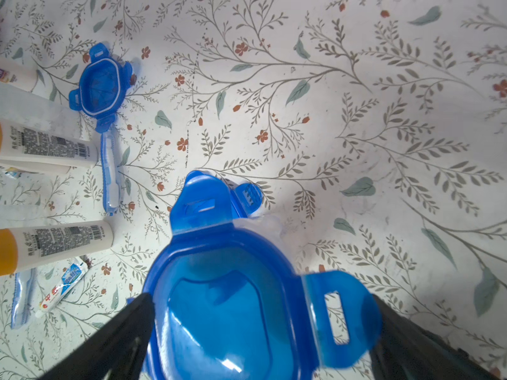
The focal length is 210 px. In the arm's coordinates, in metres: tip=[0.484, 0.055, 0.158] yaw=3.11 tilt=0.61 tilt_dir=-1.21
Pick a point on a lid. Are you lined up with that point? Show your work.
Lid: pixel (242, 323)
Spot straight below the gripper: (259, 307)
Offset right in the picture ≈ -0.007 m
Offset up in the picture ≈ -0.006 m
Picture right, in the arm's axes = (cos(yaw), sin(yaw)) = (cos(3.11), sin(3.11)) = (-1.000, 0.032)
Picture up, in the arm's axes = (-sin(yaw), cos(yaw)) = (-0.032, -1.000)
Move = offset right × picture right + offset up × picture up = -0.007 × (-1.000, 0.032) + (-0.006) × (-0.032, -1.000) = (0.007, 0.006) m
Target = tip + move = (0.484, 0.055) + (0.007, 0.006) = (0.491, 0.061) m
Distance to move = √(0.007² + 0.006²) = 0.009 m
Lined up (within 0.02 m)? 0.009 < 0.02, so yes
